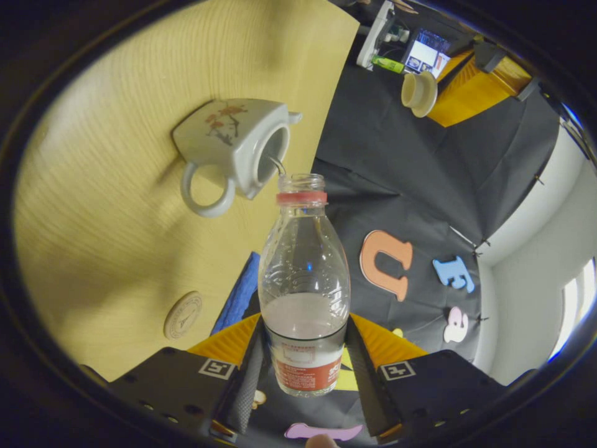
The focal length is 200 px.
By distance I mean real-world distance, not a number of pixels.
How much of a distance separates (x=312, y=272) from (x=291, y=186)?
0.054m

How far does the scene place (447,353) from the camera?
0.058m

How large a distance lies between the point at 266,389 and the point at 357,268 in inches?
22.96

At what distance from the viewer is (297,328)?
0.099 m

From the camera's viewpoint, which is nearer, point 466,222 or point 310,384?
point 310,384

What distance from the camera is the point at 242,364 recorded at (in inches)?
2.78

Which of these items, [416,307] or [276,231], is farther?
[416,307]

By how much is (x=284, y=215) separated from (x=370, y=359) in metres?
0.098

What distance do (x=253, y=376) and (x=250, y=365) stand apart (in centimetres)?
1.1

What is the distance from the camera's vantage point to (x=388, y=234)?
0.771m

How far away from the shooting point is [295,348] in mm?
99

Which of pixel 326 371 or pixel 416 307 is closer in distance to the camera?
pixel 326 371

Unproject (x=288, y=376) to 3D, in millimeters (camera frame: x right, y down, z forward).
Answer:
(-8, 120, 104)

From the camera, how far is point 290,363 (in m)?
0.102

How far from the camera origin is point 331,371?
0.105 meters

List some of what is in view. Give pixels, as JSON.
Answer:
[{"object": "teapot lid", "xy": [420, 93]}, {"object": "wooden table", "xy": [115, 205]}, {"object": "round coaster", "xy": [182, 315]}, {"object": "white teapot", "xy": [227, 140]}, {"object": "clear water bottle", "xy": [304, 274]}]

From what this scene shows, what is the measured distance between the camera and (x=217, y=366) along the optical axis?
0.200 feet

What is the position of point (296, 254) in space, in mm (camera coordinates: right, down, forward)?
(-1, 18, 105)
